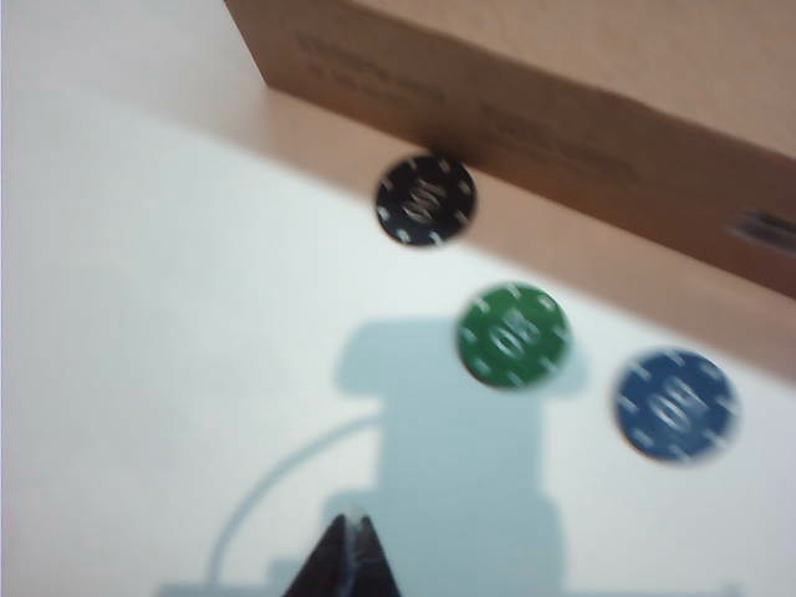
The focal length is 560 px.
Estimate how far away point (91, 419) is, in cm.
20.5
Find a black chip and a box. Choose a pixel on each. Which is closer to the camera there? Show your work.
Black chip: pixel (427, 192), depth ≈ 21.1 cm
Box: pixel (644, 115), depth ≈ 14.4 cm
Depths: 14.4 < 21.1
Closer to the camera: box
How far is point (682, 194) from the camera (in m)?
0.167
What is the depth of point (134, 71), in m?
0.238
